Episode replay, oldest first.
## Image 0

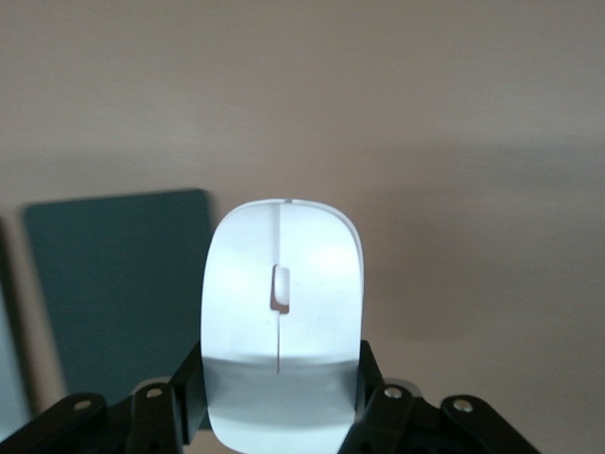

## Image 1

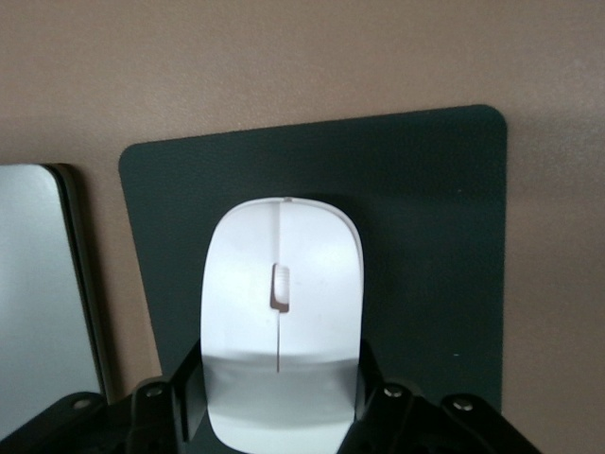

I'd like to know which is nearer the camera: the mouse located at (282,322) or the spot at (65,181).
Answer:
That's the mouse located at (282,322).
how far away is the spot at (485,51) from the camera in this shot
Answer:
Its depth is about 5.4 inches.
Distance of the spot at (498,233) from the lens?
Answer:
That's 6.0 inches.
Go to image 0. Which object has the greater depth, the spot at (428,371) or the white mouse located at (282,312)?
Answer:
I think the spot at (428,371).
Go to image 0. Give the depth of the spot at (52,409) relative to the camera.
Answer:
The depth is 4.1 inches.
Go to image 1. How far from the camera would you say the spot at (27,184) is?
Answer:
Depth: 6.1 inches.
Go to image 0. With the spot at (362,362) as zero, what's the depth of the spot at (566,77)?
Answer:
It's 3.8 inches deeper.
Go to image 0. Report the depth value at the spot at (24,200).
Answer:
Looks like 11.4 inches.
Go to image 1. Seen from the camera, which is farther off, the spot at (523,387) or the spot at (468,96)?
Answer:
That's the spot at (523,387).
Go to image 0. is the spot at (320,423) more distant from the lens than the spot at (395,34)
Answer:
No.
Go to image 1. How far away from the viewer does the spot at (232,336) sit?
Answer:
The spot at (232,336) sits about 4.9 inches away.
